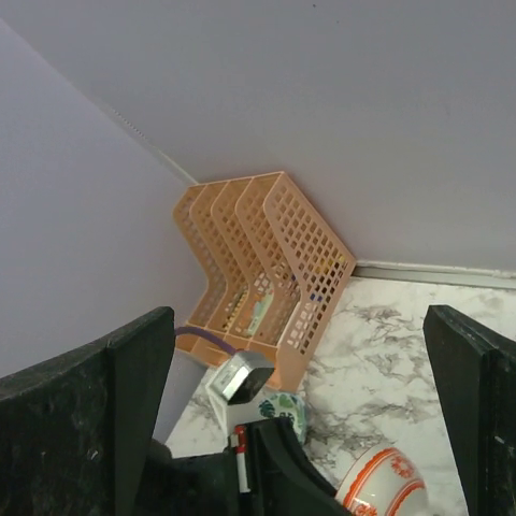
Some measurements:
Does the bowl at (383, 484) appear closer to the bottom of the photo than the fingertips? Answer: Yes.
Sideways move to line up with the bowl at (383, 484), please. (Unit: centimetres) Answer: 5.7 cm to the right.
